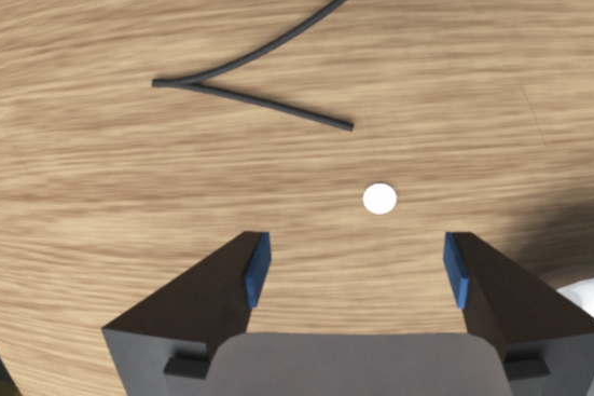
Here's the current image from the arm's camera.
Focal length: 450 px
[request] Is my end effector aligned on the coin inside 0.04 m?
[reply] yes
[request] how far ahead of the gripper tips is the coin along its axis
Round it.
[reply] about 0.10 m
